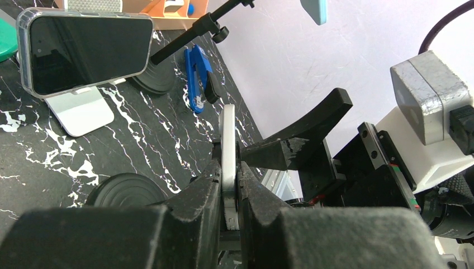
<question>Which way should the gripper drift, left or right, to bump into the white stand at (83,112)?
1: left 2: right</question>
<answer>1</answer>
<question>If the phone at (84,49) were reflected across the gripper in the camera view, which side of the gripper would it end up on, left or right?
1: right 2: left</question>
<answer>1</answer>
